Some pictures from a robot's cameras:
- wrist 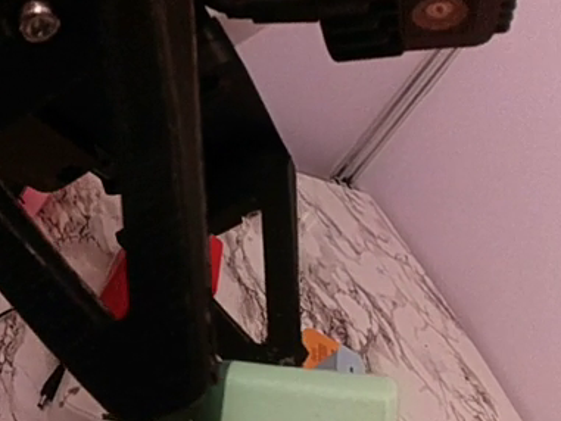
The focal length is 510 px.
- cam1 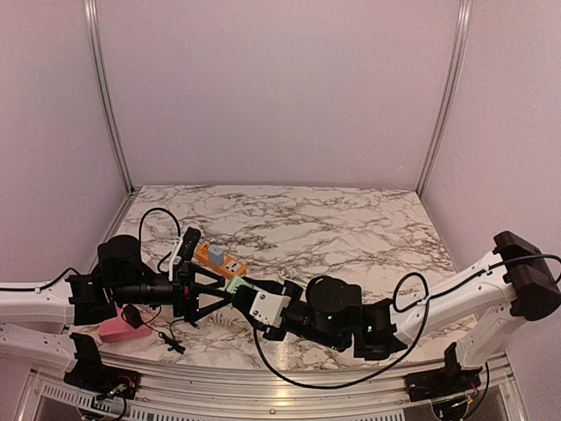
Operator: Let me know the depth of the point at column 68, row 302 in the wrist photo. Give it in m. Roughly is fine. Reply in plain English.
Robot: The depth at the point at column 68, row 302 in the wrist photo is 0.07 m.
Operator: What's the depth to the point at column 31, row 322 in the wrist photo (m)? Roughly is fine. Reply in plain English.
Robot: The camera is separated from the point at column 31, row 322 in the wrist photo by 0.07 m.
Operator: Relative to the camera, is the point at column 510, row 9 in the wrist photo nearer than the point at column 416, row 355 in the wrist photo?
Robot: yes
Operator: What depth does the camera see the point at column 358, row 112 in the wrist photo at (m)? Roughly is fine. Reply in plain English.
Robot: Along the camera's viewing axis, the point at column 358, row 112 in the wrist photo is 0.86 m out.
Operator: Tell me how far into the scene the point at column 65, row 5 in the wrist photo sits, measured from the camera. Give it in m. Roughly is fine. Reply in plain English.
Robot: Measured from the camera, the point at column 65, row 5 in the wrist photo is 0.07 m away.
